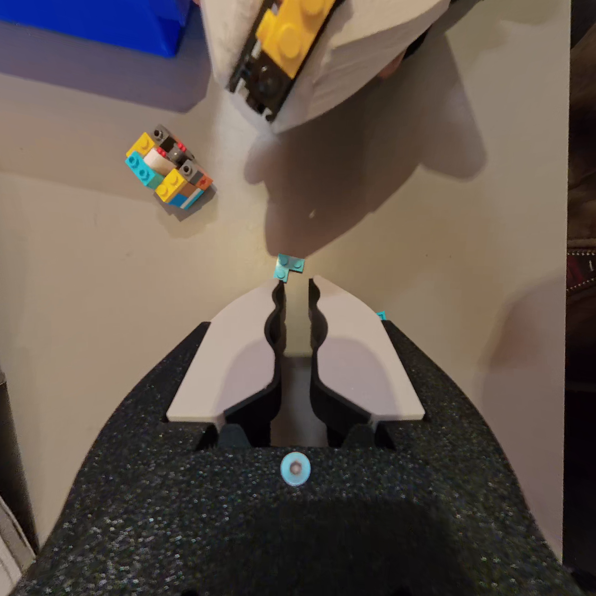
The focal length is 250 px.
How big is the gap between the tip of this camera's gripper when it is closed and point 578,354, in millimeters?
214

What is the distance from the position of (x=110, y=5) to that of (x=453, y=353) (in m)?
0.27

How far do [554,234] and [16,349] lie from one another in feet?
1.08

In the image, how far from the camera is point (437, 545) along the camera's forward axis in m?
0.04

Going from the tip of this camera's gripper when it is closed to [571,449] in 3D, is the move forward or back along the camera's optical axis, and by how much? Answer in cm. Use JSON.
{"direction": "forward", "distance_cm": 5.3}

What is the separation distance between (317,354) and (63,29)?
0.780 ft

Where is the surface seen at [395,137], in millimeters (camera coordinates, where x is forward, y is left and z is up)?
(161, -63, 103)

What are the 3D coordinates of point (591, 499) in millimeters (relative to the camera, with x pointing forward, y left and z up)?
(217, -255, -174)

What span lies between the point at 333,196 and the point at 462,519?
0.15 m

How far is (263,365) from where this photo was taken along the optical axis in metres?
0.08

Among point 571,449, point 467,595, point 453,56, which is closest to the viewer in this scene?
point 467,595

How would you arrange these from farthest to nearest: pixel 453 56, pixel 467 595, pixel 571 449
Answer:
pixel 571 449 > pixel 453 56 > pixel 467 595

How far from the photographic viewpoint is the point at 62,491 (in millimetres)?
135

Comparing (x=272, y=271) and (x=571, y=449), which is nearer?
(x=272, y=271)

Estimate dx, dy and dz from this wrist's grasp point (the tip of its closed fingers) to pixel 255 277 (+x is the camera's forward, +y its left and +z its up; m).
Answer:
(0.006, 0.025, 0.003)

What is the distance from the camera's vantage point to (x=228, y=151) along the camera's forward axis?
0.15 metres

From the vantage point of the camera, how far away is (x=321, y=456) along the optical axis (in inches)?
2.04

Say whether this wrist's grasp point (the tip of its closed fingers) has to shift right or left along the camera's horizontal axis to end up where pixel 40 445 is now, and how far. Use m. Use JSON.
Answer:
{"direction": "left", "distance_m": 0.139}

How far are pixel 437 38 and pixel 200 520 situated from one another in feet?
0.88

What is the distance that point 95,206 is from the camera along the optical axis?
14.7 cm

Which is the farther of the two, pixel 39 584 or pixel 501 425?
pixel 501 425

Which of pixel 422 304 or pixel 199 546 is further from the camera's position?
pixel 422 304

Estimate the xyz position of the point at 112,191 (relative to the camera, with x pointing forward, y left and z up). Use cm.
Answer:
(14.8, 11.0, 6.3)

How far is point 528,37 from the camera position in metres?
0.17

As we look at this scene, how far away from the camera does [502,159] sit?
0.16m

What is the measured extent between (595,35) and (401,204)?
205mm

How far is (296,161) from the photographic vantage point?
6.15 inches
